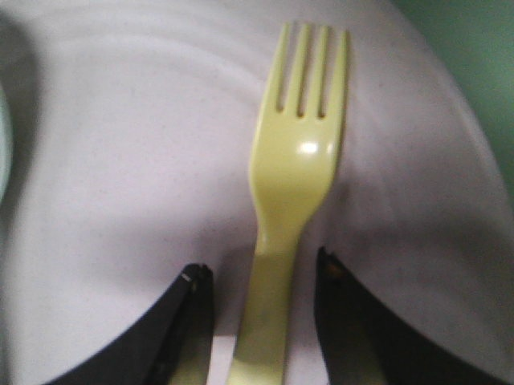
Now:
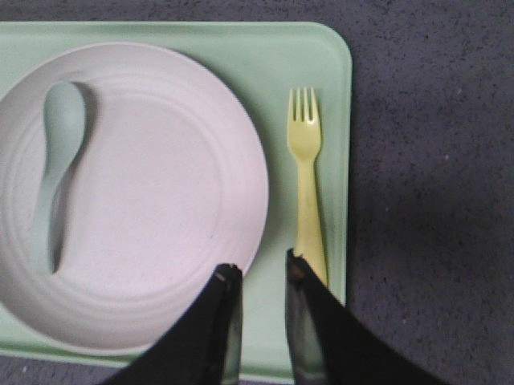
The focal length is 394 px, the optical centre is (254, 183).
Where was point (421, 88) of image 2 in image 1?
out of view
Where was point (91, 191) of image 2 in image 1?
[51, 276]
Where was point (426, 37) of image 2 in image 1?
out of view
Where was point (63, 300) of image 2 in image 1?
out of view
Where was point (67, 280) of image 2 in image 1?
out of view
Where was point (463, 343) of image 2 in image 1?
out of view
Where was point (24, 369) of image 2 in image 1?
out of view
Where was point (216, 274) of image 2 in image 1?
on the gripper
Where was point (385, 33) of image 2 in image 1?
out of view
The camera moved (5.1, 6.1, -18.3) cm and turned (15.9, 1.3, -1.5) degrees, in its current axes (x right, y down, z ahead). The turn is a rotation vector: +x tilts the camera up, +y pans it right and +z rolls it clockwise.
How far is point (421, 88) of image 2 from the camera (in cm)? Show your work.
Same point in image 1: out of view, so can't triangulate
Depth by eye ≈ 29.5 cm
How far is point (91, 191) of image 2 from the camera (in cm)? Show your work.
Same point in image 1: (51, 276)
Lens distortion: small
With the camera's turn undone = (51, 276) rotated by (-15.9, -1.3, 1.5) degrees = (11, 399)
Shift in y = 399 - 191 = 208 px
Pixels from centre = 399 - 183 = 216 px
Depth = (focal length * move down - pixels from centre * move ahead) / shift = (394 * 6.1 - 216 * (-18.3)) / 208 = (2403.4 - (-3952.8)) / 208 = 6356.2 / 208 = 30.6 cm
